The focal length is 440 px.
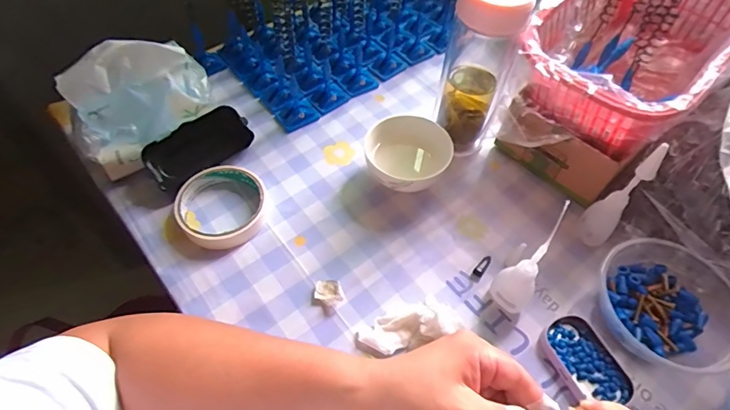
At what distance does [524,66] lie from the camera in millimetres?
424

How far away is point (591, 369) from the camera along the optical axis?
1.217 ft

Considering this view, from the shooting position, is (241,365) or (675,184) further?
(675,184)

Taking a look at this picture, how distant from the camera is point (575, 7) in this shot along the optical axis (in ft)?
1.437

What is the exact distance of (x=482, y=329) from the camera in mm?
391

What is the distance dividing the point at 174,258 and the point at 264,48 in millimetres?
287

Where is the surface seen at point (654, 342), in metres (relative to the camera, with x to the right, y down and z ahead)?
(0.245, 0.116, 0.376)

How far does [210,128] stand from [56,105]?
0.218m

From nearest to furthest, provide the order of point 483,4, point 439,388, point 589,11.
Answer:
point 439,388 < point 483,4 < point 589,11

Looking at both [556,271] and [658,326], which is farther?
[556,271]

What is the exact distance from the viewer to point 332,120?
53.0 cm

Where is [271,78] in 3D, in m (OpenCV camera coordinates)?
(-0.114, -0.156, 0.544)

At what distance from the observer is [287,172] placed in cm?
48.3

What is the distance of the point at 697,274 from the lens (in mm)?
410

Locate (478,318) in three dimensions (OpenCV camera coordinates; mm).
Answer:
(102, 101, 398)

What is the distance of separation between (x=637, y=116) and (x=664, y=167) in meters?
0.069

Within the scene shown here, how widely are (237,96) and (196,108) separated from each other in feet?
0.284

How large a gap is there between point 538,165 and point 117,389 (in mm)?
429

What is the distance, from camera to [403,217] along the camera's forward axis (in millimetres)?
453

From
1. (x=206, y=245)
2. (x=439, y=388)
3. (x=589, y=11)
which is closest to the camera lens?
(x=439, y=388)

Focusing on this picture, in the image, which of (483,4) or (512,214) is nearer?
(483,4)

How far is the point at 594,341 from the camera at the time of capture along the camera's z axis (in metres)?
0.385

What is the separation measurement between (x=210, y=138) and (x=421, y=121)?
0.228m
